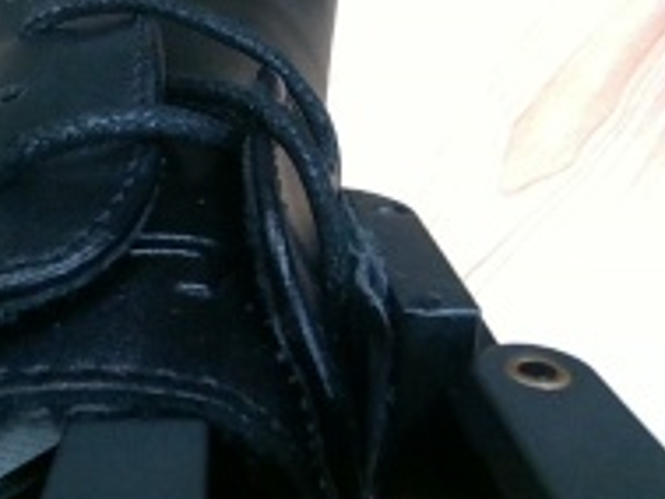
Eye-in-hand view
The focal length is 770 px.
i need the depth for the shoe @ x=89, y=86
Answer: It's roughly 8cm from the lens.
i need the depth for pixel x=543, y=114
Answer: It's roughly 25cm from the lens.
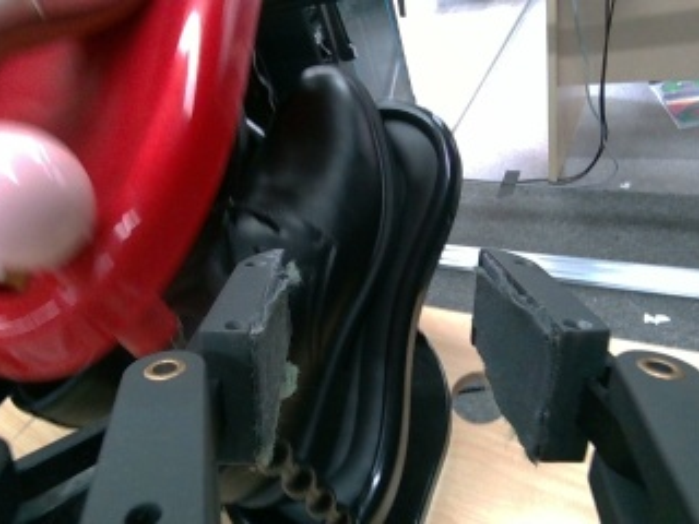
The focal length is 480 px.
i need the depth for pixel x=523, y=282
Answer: It's roughly 9cm from the lens.
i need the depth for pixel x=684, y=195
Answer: It's roughly 135cm from the lens.
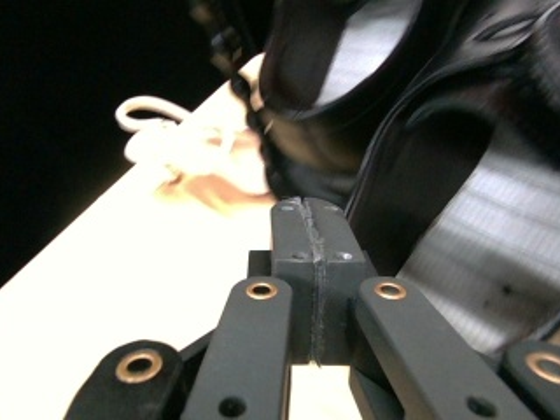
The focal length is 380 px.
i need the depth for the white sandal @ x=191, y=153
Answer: It's roughly 40cm from the lens.
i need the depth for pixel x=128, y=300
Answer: It's roughly 38cm from the lens.
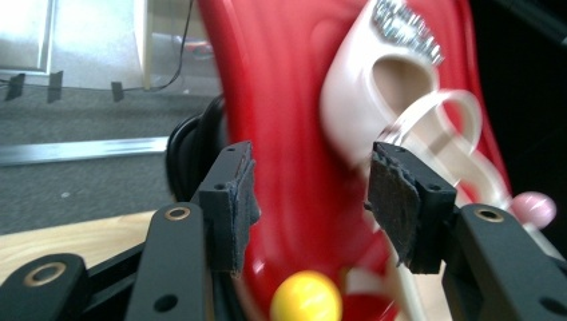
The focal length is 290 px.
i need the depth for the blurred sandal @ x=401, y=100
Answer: It's roughly 26cm from the lens.
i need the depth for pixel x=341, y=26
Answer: It's roughly 23cm from the lens.
